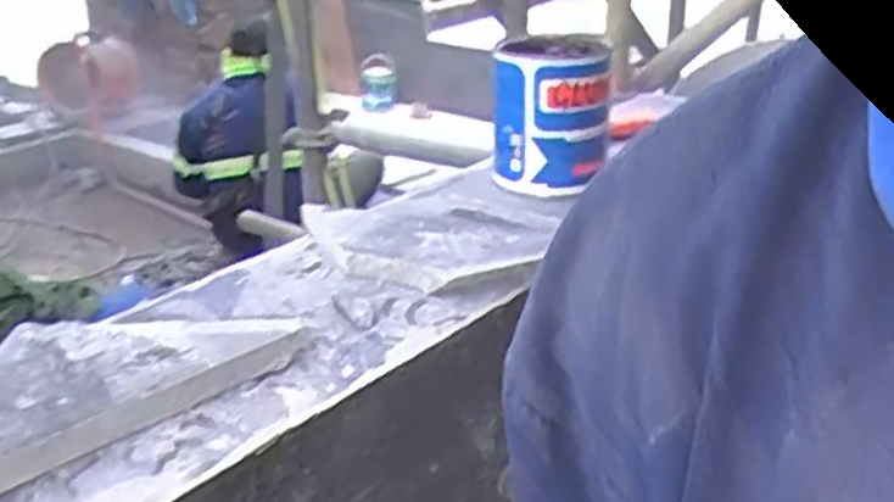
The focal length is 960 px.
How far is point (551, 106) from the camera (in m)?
0.786
